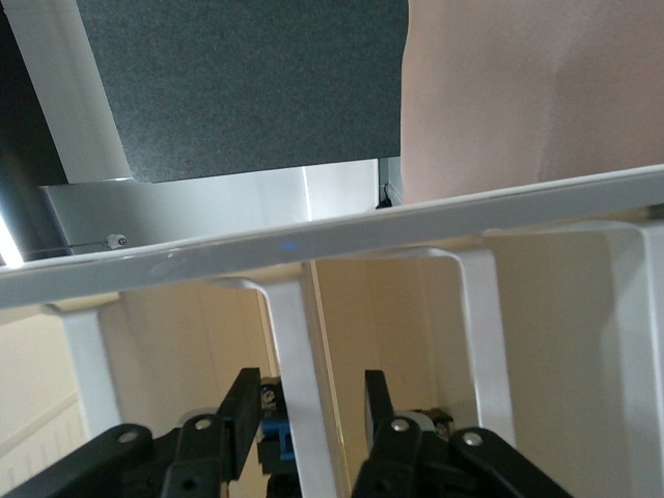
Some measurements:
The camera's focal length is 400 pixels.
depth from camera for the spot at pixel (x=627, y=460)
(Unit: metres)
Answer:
Around 0.177 m.
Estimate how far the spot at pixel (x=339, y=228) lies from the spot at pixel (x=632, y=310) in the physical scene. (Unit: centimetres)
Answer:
Around 12.6 cm.
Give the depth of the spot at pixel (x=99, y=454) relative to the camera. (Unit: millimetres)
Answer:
Around 100 mm.
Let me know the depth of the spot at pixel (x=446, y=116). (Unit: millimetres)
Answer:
Around 397 mm.
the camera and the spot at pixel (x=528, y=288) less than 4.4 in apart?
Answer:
No.
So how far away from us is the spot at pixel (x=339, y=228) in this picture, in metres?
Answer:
Around 0.125 m.
